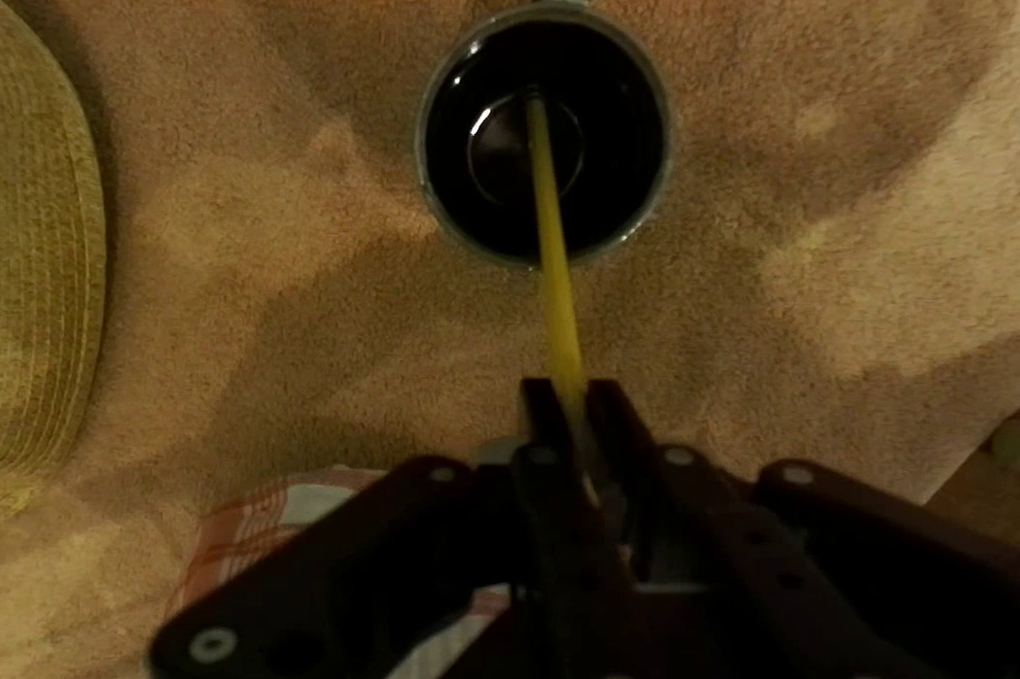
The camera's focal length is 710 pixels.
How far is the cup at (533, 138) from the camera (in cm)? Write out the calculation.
Physical size ≈ 7.2 cm
Edges: (419, 175), (664, 98)
Size in the image = √((664 − 419)² + (175 − 98)²) = 257 px
Depth = focal length × physical size / size in the image = 710 × 7.2 / 257 = 19.9 cm
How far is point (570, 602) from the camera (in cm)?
8.4
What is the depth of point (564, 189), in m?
0.28
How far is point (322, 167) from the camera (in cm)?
29.4
